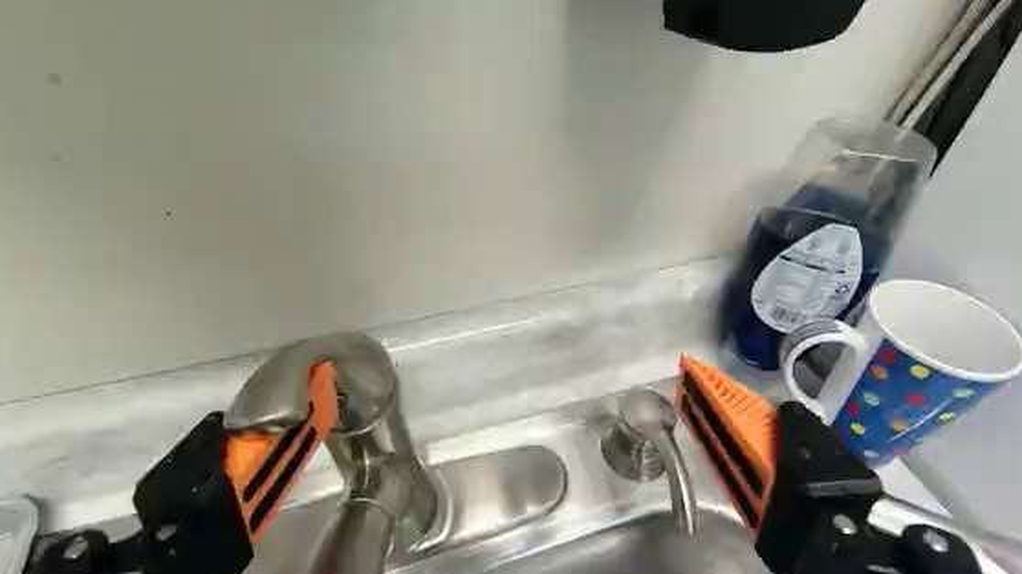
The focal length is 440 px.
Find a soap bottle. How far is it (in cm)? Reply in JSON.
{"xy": [826, 226], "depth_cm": 29.7}
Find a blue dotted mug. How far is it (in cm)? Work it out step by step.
Location: (929, 351)
Edges: (866, 306), (945, 425)
Span in the image = √((945 − 866)² + (425 − 306)²) = 143 px
Real span ≈ 9.3 cm
Distance from the camera = focal length × real span / span in the image = 440 × 9.3 / 143 = 28.6 cm
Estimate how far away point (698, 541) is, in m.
0.35
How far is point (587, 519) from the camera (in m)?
0.33
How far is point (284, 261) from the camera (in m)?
0.29
